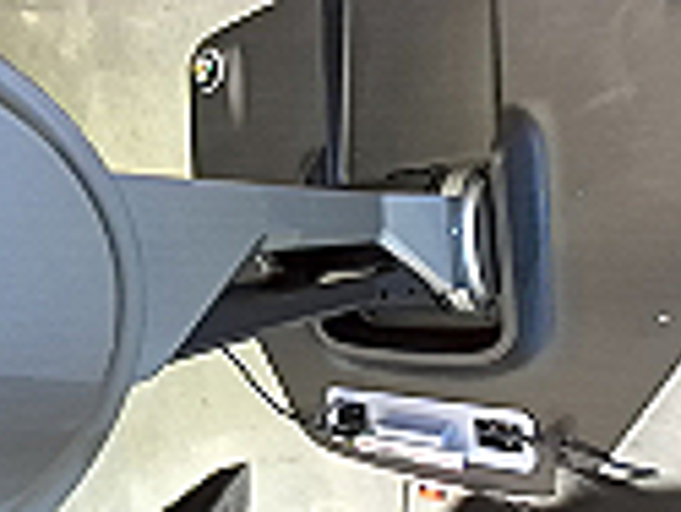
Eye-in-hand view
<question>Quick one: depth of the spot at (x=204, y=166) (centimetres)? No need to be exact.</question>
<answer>66 cm.</answer>
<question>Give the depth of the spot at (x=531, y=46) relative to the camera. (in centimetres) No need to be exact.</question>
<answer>41 cm.</answer>
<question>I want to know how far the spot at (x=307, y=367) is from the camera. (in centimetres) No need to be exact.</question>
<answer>57 cm.</answer>
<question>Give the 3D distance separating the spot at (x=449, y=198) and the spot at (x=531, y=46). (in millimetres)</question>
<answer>151 mm.</answer>
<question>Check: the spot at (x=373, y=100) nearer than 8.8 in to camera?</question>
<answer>No.</answer>
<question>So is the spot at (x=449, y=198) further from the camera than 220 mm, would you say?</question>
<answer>Yes.</answer>
